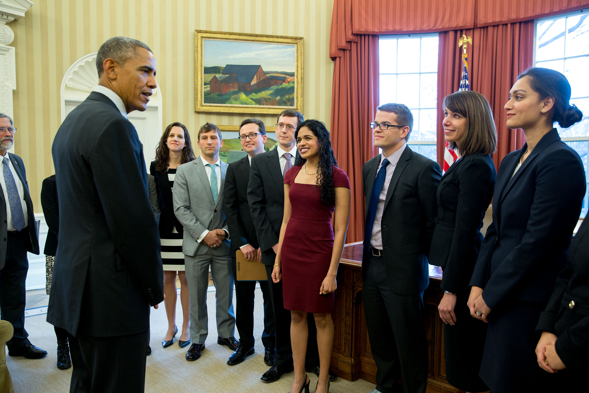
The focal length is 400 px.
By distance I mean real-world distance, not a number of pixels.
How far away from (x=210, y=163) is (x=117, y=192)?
2.03 metres

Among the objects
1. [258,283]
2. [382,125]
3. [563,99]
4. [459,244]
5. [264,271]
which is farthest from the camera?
[258,283]

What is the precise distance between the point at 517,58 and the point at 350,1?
2358 millimetres

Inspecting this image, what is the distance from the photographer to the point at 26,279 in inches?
199

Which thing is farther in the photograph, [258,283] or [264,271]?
[258,283]

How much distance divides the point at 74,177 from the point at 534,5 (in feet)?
18.2

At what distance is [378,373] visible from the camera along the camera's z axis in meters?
2.33

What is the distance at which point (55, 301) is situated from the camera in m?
1.45

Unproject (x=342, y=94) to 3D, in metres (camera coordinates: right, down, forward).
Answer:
(0.71, -1.48, 5.81)

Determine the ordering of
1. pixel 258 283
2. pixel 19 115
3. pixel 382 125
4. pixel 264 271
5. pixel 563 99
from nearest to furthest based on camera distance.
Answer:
pixel 563 99
pixel 382 125
pixel 264 271
pixel 19 115
pixel 258 283

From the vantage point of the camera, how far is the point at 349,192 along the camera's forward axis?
7.76 feet

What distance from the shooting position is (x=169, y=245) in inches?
134

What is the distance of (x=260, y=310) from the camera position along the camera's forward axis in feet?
14.5

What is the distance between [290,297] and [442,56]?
4478 millimetres

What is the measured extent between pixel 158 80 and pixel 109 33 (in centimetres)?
87

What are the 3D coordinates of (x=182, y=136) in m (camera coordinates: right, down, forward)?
(-0.98, -0.52, 3.47)

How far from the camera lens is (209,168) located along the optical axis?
10.9 ft

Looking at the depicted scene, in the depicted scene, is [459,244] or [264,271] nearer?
[459,244]

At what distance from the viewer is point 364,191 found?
99.0 inches

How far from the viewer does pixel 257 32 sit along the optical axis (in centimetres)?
583

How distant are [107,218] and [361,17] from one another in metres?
5.28

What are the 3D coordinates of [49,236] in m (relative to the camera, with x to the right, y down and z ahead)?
(-1.86, 0.31, 3.03)

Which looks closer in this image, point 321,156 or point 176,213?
point 321,156
